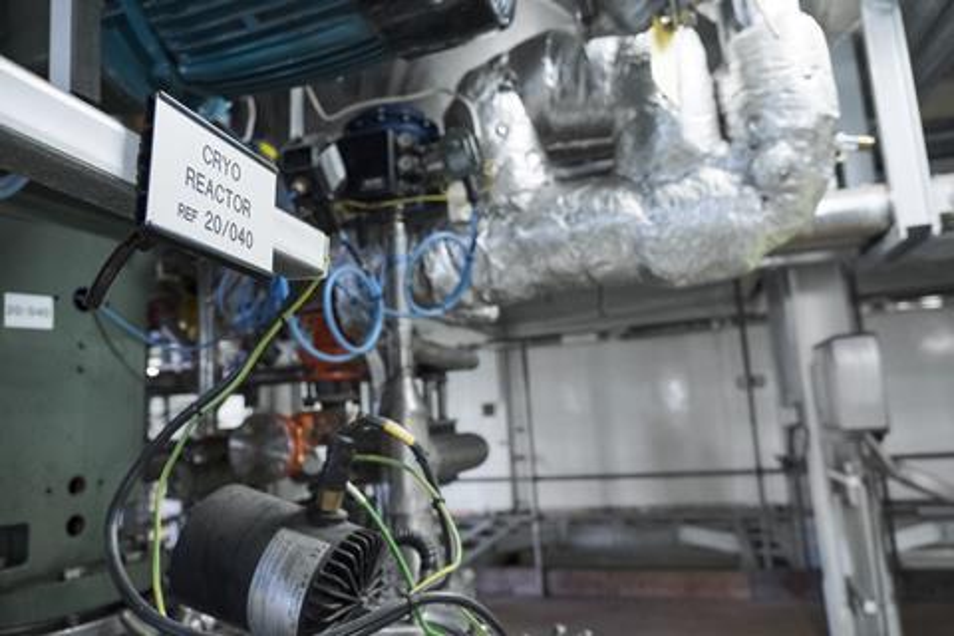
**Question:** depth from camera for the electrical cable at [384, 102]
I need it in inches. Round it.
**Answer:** 62 in.

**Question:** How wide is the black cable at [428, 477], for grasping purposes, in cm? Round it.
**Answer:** 1 cm.

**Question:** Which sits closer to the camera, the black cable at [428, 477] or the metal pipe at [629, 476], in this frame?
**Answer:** The black cable.

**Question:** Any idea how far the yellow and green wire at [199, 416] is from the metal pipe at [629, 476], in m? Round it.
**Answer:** 3.08 m.

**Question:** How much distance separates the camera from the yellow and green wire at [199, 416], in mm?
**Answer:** 933 mm.

